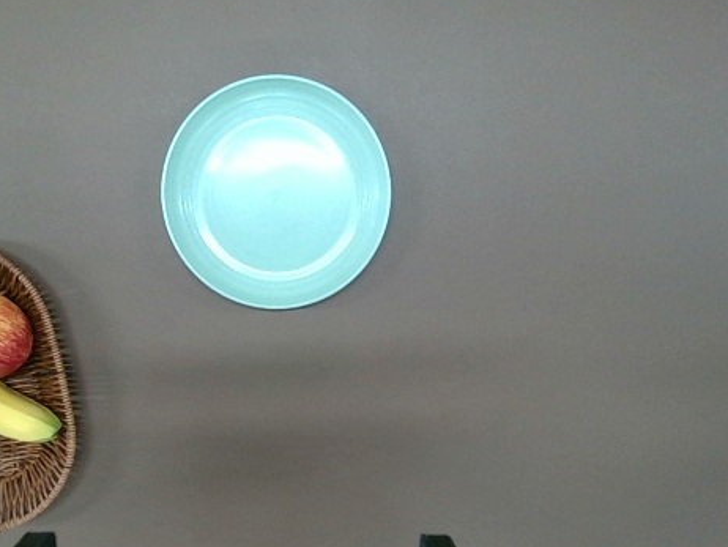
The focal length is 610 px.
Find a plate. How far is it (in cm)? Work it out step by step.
Location: (276, 174)
Endpoints: (275, 76), (275, 308)
Apparent size = 308 − 76 = 232 px
True size ≈ 19.8 cm
Depth = focal length × true size / apparent size = 610 × 19.8 / 232 = 52.1 cm
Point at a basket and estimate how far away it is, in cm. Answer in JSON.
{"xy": [19, 478], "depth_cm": 57.9}
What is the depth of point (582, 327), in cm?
55.4
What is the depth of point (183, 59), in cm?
53.3
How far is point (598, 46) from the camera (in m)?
0.521
